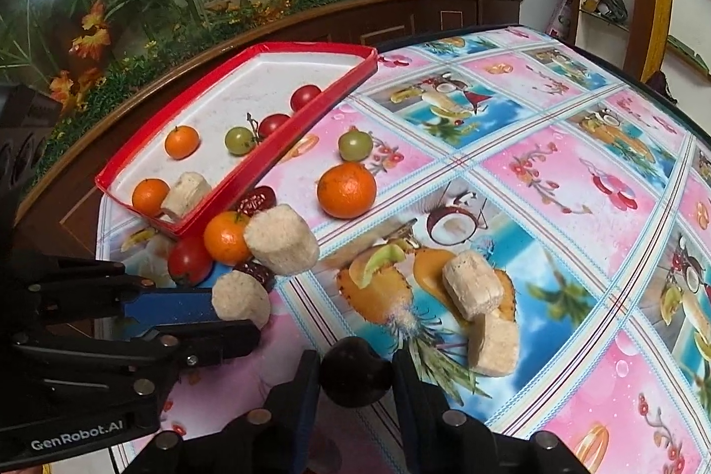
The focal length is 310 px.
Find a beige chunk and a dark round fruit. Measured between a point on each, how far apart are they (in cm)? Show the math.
Beige chunk: pixel (280, 239), depth ≈ 15.8 cm
Dark round fruit: pixel (352, 376), depth ≈ 10.8 cm
Offset in the image plane ≈ 6.8 cm
Depth offset = 15.8 - 10.8 = 5.0 cm
Total distance = √(offset in the image plane² + depth offset²) = √(6.8² + 5.0²) = 8.4 cm
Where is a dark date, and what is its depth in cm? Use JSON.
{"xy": [260, 198], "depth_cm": 19.4}
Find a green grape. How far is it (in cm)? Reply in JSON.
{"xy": [356, 143], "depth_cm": 20.6}
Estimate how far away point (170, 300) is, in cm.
13.1
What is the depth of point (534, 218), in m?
0.17
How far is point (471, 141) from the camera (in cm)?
21.5
